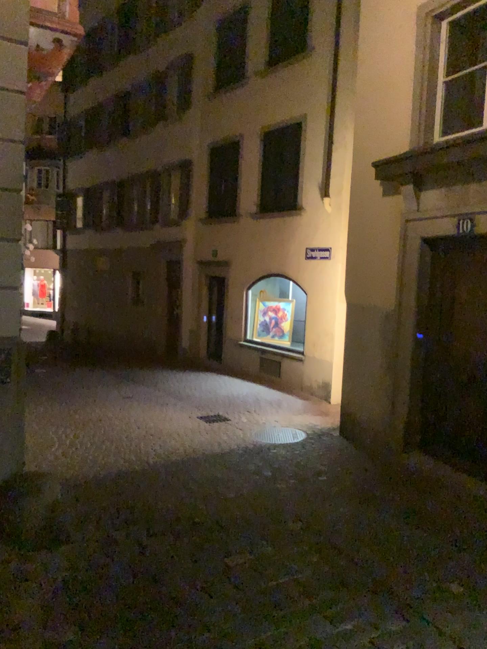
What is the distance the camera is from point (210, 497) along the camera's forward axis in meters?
4.50

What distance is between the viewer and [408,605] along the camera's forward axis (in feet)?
9.66

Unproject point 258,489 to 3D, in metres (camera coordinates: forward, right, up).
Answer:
(4.68, 0.14, -1.48)

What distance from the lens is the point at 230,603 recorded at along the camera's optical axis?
290 cm

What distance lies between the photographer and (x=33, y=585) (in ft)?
9.91

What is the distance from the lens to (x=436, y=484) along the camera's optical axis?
4.82 m

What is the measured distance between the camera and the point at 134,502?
4.37 m

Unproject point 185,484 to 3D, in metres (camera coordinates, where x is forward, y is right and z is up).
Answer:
(4.78, -0.50, -1.47)

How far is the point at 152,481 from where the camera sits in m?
4.81

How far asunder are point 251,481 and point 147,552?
1.53 metres

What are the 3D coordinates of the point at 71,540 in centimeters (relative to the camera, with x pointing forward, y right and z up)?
(364, -115, -150)

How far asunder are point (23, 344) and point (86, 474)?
1774mm

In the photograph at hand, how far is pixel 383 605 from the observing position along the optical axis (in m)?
2.93

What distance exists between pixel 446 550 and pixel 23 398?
3.01 metres

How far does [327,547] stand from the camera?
3.60 m
